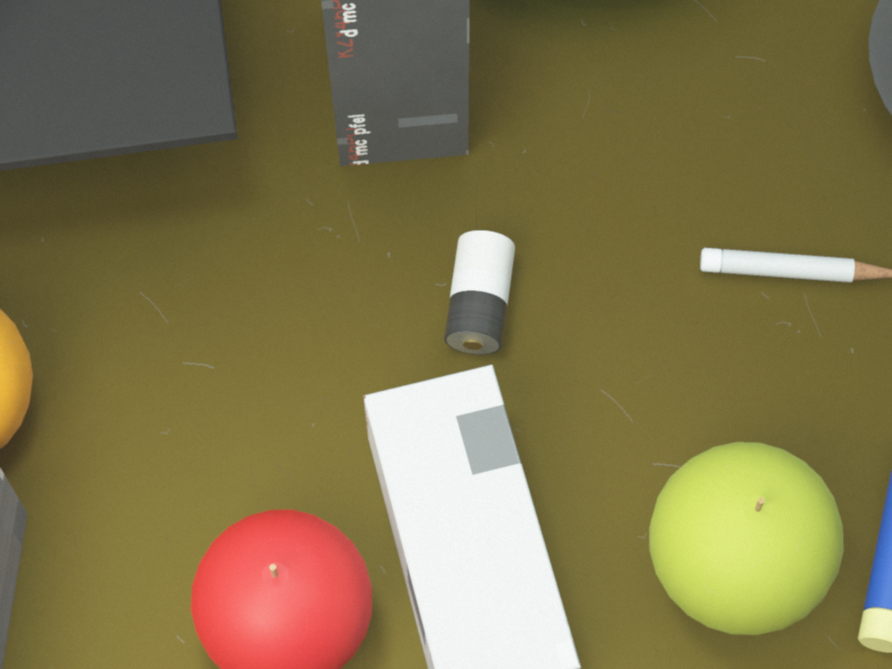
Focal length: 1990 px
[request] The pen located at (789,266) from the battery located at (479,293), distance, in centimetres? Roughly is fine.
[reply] 14
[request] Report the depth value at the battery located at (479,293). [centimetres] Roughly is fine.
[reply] 88
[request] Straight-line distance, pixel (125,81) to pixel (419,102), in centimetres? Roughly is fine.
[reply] 13
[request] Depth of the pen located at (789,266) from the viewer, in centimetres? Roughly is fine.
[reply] 90
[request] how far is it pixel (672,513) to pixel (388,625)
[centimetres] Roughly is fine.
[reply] 13
